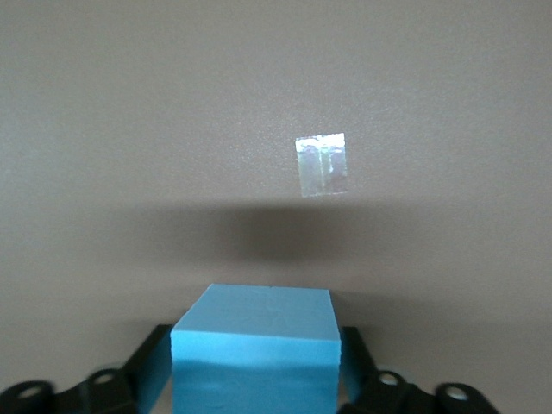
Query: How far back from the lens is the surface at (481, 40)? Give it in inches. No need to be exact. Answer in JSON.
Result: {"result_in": 6}
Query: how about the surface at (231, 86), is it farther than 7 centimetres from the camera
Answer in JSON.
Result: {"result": true}
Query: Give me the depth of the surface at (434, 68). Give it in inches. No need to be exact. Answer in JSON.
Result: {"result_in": 6}
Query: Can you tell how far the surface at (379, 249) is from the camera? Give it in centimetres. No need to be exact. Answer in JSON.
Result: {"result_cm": 16}
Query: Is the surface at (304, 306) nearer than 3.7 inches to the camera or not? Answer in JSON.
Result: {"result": false}
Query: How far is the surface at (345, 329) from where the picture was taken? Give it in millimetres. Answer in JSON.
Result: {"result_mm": 149}
